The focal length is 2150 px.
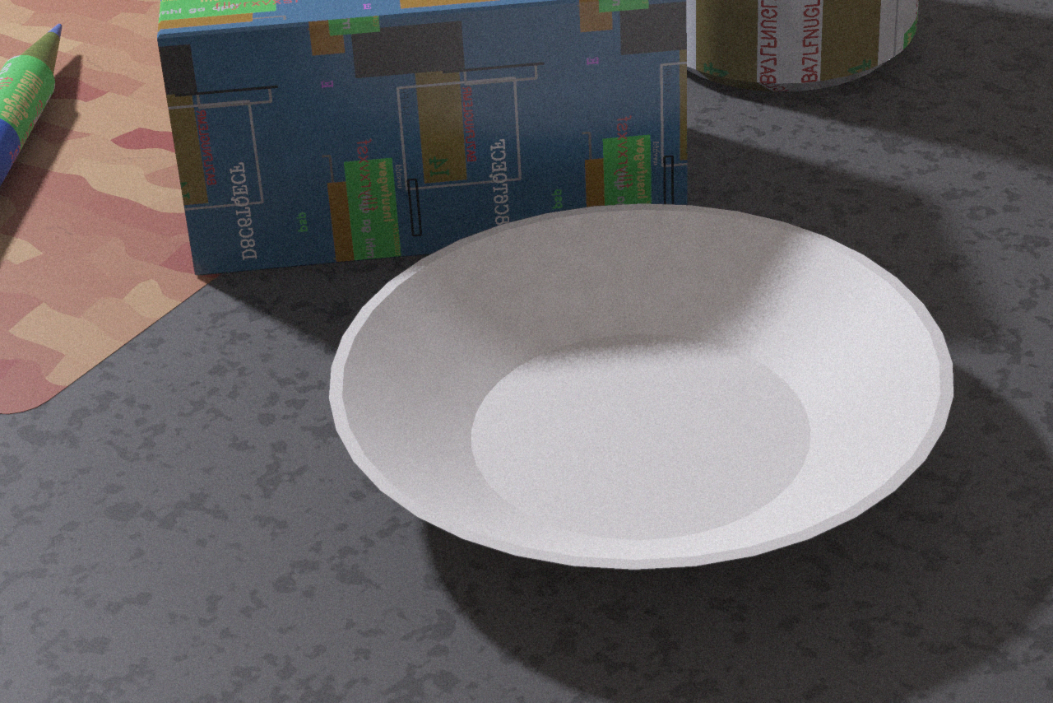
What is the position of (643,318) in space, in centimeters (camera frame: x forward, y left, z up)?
(54.4, -3.0, 0.8)

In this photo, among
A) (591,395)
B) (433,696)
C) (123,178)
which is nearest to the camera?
(433,696)

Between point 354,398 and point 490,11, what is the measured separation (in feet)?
0.370

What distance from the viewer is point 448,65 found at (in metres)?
0.552

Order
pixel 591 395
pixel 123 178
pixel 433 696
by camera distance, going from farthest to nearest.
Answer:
pixel 123 178, pixel 591 395, pixel 433 696

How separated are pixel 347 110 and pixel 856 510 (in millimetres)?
183

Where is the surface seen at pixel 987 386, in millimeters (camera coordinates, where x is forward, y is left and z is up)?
(524, -113, -9)

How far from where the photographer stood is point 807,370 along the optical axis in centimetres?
52.1

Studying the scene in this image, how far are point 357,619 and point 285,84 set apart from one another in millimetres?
154

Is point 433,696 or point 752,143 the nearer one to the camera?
point 433,696

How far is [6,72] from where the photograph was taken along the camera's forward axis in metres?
0.648

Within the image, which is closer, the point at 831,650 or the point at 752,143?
the point at 831,650

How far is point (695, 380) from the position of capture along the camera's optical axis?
52.5 centimetres

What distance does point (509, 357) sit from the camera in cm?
53.4

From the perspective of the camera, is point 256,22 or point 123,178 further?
point 123,178

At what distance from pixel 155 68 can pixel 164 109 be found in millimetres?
28

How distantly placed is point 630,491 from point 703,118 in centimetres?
18.3

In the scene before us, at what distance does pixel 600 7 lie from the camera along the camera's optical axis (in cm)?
54.7

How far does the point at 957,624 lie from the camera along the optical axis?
1.494 ft

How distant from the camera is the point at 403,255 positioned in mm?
583

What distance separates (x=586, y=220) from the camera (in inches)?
21.80

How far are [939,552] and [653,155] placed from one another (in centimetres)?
14.9

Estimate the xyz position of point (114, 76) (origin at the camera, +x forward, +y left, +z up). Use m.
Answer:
(0.679, 0.130, 0.087)
